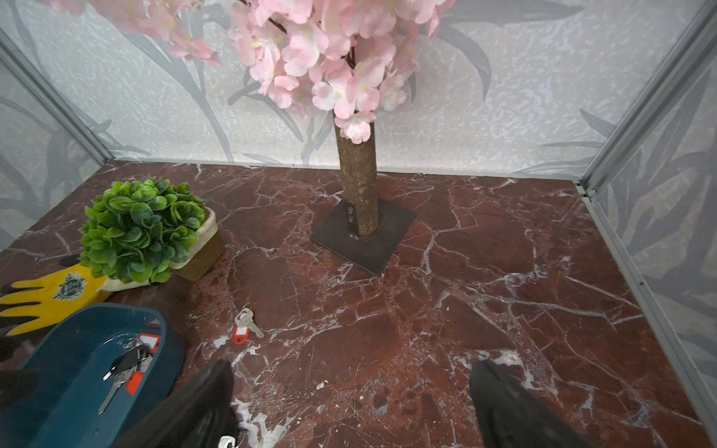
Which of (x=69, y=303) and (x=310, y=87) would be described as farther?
(x=69, y=303)

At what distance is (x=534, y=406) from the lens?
68mm

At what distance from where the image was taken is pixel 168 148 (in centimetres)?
66.2

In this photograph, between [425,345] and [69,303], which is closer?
[425,345]

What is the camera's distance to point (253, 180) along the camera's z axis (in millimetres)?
573

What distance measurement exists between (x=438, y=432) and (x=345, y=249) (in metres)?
0.255

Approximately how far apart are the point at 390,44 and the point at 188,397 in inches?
10.15

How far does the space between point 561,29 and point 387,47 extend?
331mm

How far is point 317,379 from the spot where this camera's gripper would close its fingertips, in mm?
262

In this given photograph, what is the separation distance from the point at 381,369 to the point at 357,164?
247 millimetres

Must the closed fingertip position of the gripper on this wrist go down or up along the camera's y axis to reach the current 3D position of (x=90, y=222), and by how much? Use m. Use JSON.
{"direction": "up", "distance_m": 0.054}

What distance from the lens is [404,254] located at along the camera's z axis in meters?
0.418

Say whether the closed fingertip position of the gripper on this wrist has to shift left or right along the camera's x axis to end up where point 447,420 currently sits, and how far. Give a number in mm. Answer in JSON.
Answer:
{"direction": "right", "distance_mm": 108}

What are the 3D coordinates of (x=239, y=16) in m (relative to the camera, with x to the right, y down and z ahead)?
(-0.108, -0.191, 0.246)

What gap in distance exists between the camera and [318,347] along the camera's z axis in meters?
0.342

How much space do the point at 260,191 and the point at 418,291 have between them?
37.9 centimetres

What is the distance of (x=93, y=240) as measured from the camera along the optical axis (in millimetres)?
314

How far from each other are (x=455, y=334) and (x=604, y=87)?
439mm

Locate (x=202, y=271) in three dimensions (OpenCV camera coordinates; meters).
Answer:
(-0.246, 0.072, 0.419)

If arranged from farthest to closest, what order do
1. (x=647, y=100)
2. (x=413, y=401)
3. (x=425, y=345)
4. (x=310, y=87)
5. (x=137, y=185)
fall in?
(x=647, y=100)
(x=137, y=185)
(x=425, y=345)
(x=413, y=401)
(x=310, y=87)

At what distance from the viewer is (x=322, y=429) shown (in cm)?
28.7

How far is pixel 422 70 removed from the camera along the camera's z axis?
436 millimetres

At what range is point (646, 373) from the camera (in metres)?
0.292

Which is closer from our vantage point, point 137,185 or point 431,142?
point 137,185

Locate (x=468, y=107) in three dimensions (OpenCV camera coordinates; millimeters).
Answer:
(218, -203, 463)

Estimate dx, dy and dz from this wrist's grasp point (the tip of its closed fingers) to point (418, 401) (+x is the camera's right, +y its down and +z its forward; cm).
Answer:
(8.0, 14.2, 20.0)

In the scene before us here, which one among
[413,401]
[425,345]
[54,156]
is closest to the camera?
[413,401]
